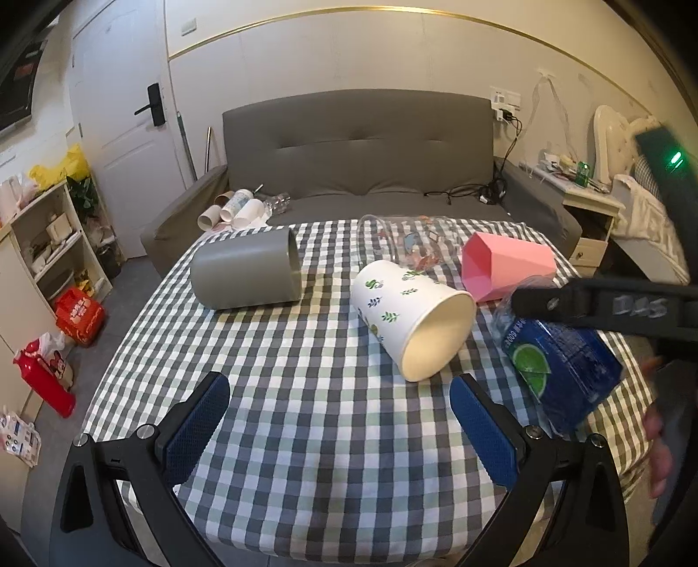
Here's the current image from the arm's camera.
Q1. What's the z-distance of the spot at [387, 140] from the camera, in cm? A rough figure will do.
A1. 91 cm.

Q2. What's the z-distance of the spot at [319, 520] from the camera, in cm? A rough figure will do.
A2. 12 cm.

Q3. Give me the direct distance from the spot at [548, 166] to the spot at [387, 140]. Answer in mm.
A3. 746 mm.

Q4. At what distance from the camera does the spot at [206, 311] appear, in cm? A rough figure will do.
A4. 27 cm.

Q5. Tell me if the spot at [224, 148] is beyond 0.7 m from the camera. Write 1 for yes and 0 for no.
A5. 1

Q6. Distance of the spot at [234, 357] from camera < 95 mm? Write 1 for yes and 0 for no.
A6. 0

